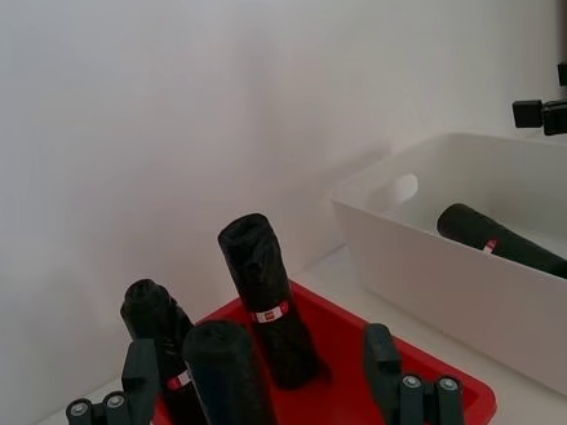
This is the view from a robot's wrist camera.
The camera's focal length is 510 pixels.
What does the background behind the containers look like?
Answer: A plain white wall
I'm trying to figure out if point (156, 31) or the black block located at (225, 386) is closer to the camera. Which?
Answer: Looks like the black block located at (225, 386).
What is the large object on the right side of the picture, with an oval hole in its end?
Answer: A white bin
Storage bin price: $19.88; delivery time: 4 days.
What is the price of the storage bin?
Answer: $19.88
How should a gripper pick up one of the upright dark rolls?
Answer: Grasp it gently around its sides
